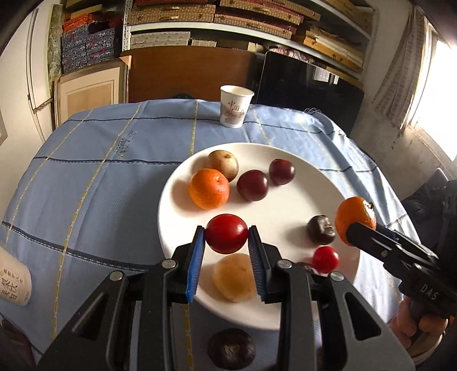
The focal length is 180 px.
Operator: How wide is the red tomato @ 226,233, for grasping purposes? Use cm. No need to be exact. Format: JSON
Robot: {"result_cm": 3}
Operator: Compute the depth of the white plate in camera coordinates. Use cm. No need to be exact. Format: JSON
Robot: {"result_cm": 22}
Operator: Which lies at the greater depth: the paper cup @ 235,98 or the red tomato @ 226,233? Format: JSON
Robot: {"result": "paper cup"}
